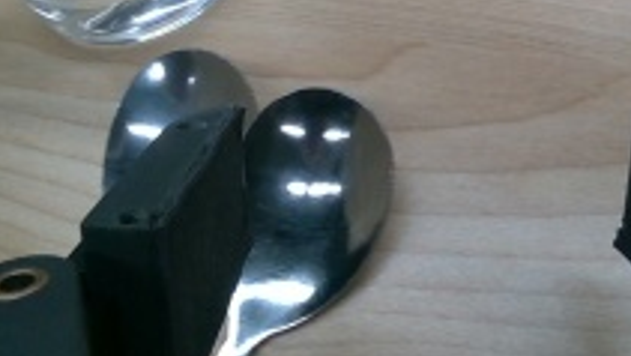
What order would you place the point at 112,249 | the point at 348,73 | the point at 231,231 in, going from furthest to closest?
the point at 348,73, the point at 231,231, the point at 112,249

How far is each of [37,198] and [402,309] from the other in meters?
0.093

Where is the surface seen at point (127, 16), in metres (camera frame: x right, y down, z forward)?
(-0.051, -0.044, 0.178)

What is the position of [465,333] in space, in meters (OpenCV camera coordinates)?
(0.029, 0.030, 0.128)

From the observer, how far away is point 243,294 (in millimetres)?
136

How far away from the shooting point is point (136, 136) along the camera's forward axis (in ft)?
0.467

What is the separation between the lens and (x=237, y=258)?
0.323ft

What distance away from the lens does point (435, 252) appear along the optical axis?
136 millimetres

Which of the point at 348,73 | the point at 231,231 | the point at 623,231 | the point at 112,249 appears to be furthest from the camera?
the point at 348,73

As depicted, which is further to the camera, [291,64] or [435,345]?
[291,64]

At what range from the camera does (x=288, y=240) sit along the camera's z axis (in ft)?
0.431

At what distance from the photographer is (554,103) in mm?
146

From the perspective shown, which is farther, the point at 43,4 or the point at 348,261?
the point at 43,4

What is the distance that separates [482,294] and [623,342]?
0.027m

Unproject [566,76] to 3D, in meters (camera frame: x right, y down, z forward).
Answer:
(0.060, -0.024, 0.148)

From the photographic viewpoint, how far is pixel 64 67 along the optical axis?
0.606ft

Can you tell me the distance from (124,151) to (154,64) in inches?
0.84

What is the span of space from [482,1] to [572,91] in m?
0.035

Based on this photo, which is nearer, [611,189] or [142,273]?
[142,273]

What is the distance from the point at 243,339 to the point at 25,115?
9.1cm

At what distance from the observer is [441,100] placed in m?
0.153

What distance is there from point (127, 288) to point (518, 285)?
8.3cm

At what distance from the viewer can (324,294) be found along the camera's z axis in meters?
0.132
